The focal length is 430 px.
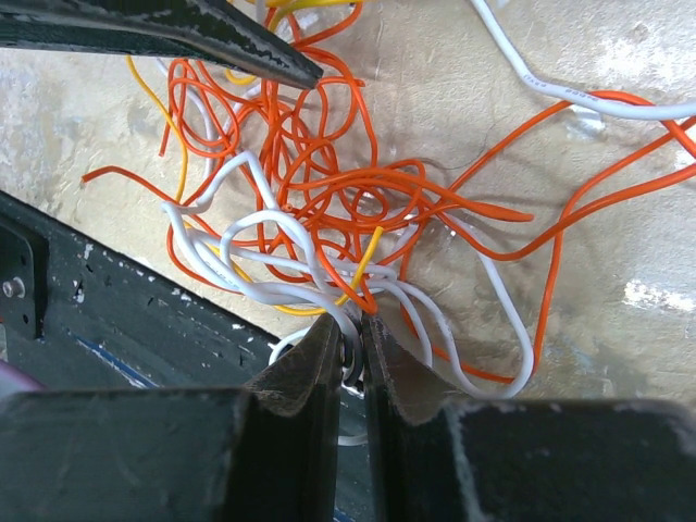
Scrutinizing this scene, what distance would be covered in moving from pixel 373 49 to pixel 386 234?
0.060 meters

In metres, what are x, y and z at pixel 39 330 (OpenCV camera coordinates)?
(-0.205, 0.040, 0.274)

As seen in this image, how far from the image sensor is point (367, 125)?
13.8 cm

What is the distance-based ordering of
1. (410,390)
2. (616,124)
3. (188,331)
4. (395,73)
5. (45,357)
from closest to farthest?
(410,390), (616,124), (395,73), (188,331), (45,357)

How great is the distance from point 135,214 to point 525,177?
18.3cm

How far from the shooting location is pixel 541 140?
0.394ft

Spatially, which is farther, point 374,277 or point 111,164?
point 111,164

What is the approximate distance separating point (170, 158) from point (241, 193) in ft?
0.147

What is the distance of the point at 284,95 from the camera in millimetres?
154

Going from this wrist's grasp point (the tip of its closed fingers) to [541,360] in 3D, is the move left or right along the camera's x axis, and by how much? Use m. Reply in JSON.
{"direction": "right", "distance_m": 0.059}

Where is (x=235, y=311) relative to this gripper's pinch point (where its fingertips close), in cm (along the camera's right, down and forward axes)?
(-5.3, 0.2, 4.3)

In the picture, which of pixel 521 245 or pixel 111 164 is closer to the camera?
pixel 521 245

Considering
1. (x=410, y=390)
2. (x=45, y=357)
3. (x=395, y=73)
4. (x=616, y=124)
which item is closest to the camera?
(x=410, y=390)

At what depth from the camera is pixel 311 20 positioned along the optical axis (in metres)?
0.145

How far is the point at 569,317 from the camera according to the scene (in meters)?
0.126

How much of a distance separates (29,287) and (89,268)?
5.6 centimetres

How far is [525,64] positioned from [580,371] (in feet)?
0.297

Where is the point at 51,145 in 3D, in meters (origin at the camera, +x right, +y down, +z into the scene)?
(-0.170, -0.068, 0.236)

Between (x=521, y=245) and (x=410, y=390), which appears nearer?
(x=410, y=390)

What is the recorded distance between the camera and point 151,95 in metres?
0.182

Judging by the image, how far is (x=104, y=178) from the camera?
219 millimetres

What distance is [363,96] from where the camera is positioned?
0.467 ft

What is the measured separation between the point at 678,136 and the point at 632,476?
0.107 m

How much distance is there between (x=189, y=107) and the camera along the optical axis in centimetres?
18.0

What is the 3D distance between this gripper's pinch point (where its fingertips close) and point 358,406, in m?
0.040

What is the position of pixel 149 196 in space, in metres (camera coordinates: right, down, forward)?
(-0.100, -0.034, 0.205)

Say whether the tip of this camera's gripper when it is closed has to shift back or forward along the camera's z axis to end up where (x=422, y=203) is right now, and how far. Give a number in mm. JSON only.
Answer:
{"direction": "back", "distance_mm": 18}
